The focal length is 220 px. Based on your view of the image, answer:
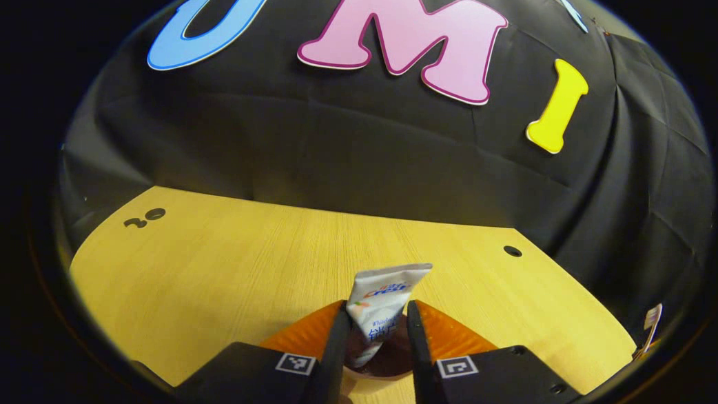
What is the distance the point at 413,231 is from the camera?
1.519ft

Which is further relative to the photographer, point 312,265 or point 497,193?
point 497,193

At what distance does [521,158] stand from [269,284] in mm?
568

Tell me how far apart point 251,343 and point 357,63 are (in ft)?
1.47

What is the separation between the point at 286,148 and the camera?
0.38 metres

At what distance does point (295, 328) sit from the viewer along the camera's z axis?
3.92 inches

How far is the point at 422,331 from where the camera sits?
0.312 ft

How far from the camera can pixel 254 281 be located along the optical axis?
26.1cm

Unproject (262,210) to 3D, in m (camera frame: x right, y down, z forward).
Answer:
(-0.204, 0.019, 0.436)

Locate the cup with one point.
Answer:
(377, 367)

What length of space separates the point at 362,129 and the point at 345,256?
24.5 cm

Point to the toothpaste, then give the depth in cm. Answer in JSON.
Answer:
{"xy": [380, 305], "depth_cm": 11.7}

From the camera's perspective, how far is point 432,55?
11.07 inches

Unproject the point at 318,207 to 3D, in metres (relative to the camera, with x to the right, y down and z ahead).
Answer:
(-0.087, 0.014, 0.467)

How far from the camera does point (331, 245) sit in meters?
0.38

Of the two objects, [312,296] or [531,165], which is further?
[531,165]

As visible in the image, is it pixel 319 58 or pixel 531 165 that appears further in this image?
pixel 531 165

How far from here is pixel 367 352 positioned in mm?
114

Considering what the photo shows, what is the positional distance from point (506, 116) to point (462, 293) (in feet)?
1.29
